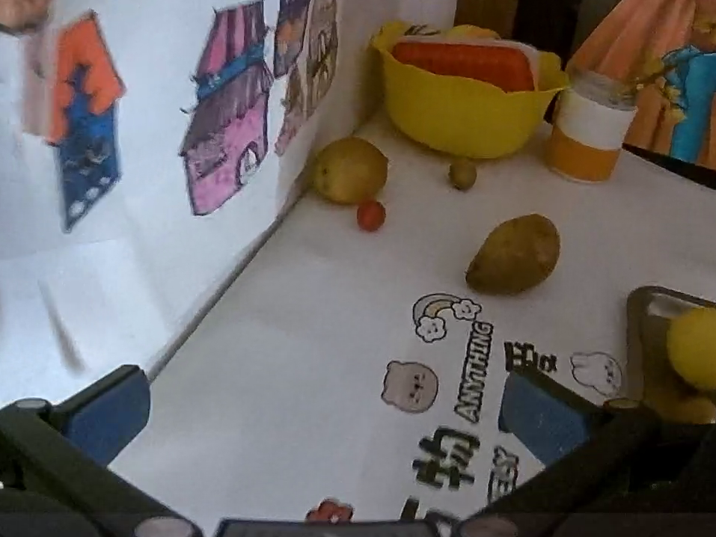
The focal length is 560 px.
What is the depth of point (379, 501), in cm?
24.7
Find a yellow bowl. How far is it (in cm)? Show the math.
Pixel: (461, 117)
Edges: (384, 79), (544, 113)
Apparent span = √((544 - 384)² + (113 - 79)²) = 164 px
True span ≈ 16.1 cm
Distance = focal length · true span / apparent span = 560 · 16.1 / 164 = 55.0 cm
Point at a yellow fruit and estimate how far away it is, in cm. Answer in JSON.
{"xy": [705, 339], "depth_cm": 29.8}
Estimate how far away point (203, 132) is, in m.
0.267
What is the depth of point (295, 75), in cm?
34.5
